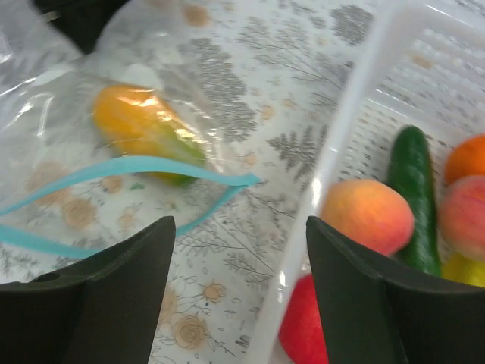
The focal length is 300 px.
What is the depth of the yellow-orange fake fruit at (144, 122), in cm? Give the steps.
Real span ≈ 8.0 cm
Edges: (93, 114), (189, 129)
Apparent span = √((189 − 93)² + (129 − 114)²) = 97 px
Distance from the camera = focal length × real span / apparent span = 300 × 8.0 / 97 = 24.7 cm
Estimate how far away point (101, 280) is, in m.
0.073
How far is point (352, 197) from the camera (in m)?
0.249
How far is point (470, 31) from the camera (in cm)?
25.4
